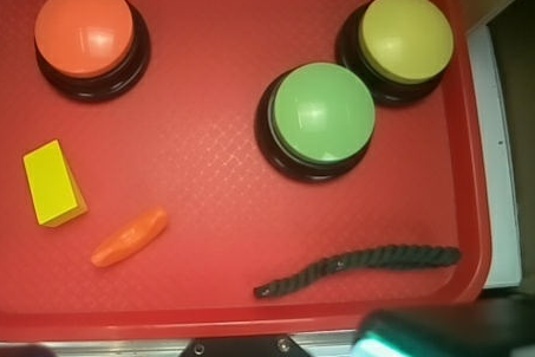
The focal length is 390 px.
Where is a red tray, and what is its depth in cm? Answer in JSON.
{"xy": [210, 71], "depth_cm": 30.1}
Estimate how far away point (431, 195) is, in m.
0.30
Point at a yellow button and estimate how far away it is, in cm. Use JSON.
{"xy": [405, 39], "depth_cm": 27.2}
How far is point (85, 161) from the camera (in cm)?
29.4
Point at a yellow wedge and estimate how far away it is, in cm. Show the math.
Pixel: (52, 182)
Endpoints: (34, 150), (65, 222)
Size in the image = √((65 − 34)² + (222 − 150)²) = 78 px
Real size ≈ 6.0 cm
Distance = focal length × real size ÷ size in the image = 390 × 6.0 ÷ 78 = 30.0 cm
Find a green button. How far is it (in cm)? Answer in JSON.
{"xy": [323, 117], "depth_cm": 26.5}
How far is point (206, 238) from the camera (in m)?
0.29
